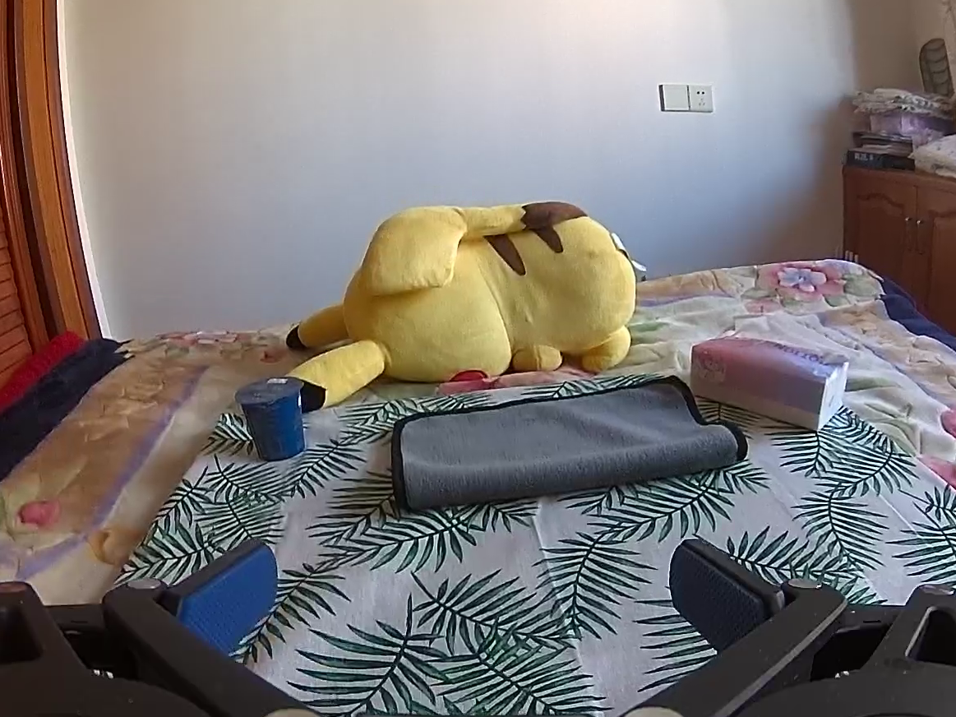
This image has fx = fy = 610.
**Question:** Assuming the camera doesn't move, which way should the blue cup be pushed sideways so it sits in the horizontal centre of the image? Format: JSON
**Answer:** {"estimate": "right"}

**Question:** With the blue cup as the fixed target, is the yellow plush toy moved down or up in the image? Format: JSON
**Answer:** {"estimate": "down"}

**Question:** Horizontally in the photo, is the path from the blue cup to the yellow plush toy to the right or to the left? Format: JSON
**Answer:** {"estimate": "right"}

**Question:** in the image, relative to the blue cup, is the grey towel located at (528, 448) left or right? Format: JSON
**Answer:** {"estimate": "right"}

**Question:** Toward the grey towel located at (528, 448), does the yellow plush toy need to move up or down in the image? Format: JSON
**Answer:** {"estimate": "down"}

